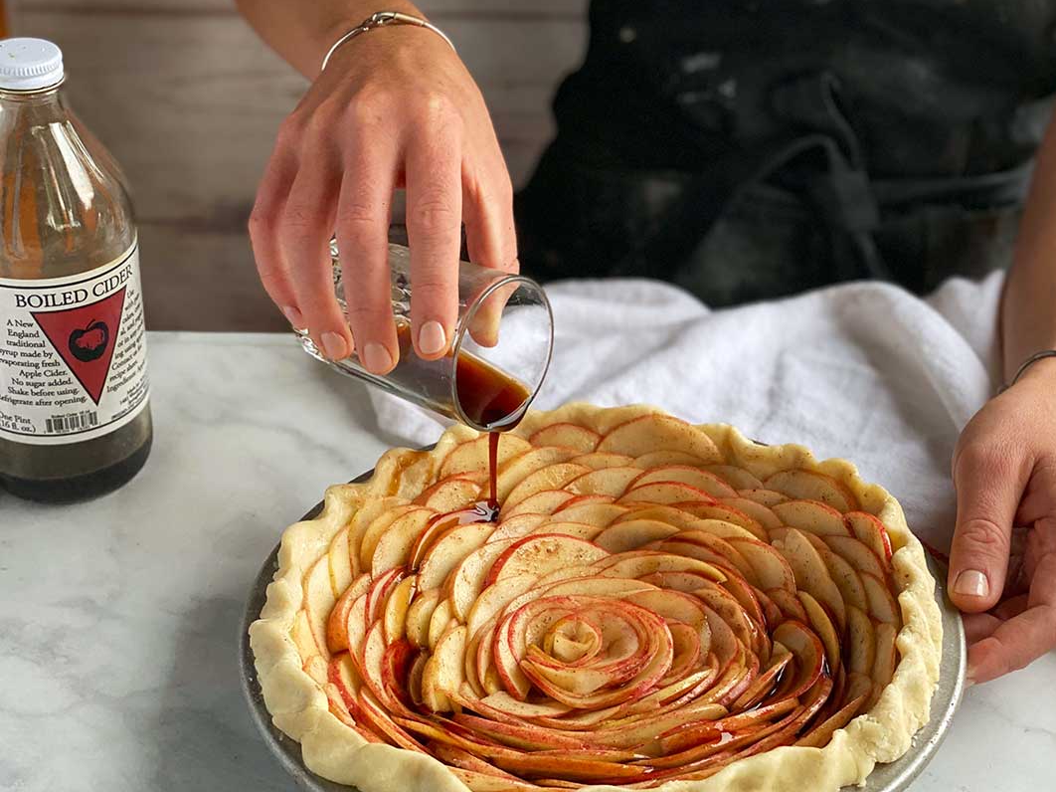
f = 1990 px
the small glass cup at (476, 349) width, estimated: 2.3 inches
length estimate for the small glass cup at (476, 349): 3.8 inches
distance the small glass cup at (476, 349) to the sliced apple at (544, 556): 3.2 inches
